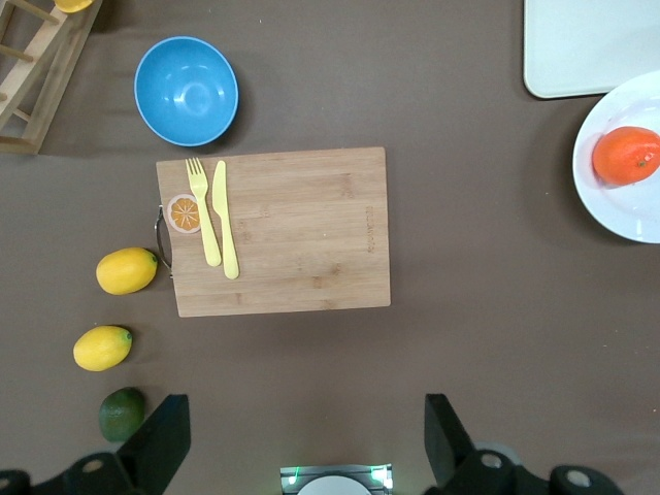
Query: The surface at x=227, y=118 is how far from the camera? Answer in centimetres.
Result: 53.6 centimetres from the camera.
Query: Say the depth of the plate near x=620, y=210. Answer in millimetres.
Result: Close to 579 millimetres.
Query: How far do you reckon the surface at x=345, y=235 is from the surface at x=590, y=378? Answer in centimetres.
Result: About 46.8 centimetres, straight-line.
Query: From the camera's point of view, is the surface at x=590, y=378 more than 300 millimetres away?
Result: yes
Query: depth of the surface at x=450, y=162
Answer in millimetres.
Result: Somewhere near 581 millimetres.
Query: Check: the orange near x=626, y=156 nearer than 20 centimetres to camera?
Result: no
